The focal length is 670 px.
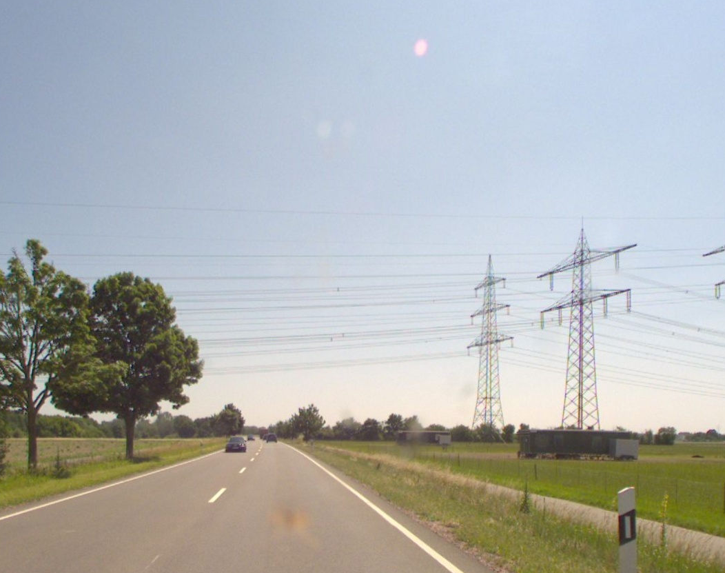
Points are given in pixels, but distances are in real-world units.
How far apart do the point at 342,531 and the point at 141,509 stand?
16.7 feet

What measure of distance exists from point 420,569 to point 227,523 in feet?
15.7

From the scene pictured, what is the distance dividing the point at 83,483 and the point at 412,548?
47.6ft

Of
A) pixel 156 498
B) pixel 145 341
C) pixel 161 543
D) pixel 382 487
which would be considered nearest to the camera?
pixel 161 543

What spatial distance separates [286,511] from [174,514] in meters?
2.16

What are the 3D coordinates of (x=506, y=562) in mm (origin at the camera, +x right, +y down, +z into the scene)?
(1705, 3240, 7780)

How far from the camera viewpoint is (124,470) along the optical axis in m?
25.7

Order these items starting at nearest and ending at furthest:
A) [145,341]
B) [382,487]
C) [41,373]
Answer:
[382,487], [41,373], [145,341]

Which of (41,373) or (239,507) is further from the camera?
(41,373)

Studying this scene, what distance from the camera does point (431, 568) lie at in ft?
23.5

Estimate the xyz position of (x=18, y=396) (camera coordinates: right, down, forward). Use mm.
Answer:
(-12254, 3707, 22186)

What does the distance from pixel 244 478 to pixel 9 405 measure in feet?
30.7

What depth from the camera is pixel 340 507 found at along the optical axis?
1325cm

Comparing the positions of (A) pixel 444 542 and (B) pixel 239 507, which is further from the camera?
(B) pixel 239 507

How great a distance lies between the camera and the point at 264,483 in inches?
769

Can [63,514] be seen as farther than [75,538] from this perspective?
Yes

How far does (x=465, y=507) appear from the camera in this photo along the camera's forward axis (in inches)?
540

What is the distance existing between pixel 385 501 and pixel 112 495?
690cm

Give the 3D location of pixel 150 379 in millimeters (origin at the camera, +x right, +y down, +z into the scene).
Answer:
(-11877, 5013, 35914)

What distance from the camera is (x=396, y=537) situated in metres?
9.31

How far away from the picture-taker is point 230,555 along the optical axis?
25.3ft

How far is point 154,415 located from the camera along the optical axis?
41867mm

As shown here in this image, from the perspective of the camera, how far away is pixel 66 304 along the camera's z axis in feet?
73.0
